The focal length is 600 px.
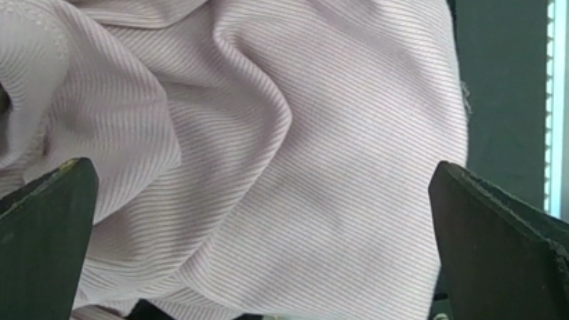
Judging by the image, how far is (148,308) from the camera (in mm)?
224

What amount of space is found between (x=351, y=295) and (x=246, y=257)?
3.6 centimetres

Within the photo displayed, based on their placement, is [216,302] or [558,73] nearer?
[216,302]

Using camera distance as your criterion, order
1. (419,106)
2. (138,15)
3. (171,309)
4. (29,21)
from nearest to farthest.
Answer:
(29,21), (138,15), (419,106), (171,309)

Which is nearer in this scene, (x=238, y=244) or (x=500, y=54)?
(x=238, y=244)

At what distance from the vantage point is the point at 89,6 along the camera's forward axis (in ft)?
0.550

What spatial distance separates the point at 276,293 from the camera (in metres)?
0.198

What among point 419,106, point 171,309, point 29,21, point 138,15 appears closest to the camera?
point 29,21

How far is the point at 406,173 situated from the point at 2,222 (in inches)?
5.06

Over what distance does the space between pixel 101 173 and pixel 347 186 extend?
7.6 cm

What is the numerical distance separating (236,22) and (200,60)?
0.016 metres

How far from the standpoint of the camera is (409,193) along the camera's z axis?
19.5cm

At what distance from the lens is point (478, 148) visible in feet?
1.152

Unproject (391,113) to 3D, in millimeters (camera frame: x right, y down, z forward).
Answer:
(34, -15, 191)

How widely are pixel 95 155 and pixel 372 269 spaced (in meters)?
0.094

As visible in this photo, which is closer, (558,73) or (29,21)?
(29,21)

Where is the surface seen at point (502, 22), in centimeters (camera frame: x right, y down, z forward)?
(12.1, -7.7, 32.9)

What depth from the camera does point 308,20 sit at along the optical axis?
0.180 metres

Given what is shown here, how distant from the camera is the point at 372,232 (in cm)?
19.6

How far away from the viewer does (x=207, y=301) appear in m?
0.218

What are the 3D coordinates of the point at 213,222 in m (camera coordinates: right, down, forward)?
(-0.022, 0.019, 0.184)

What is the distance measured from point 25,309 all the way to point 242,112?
3.62 inches

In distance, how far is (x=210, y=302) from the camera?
217mm
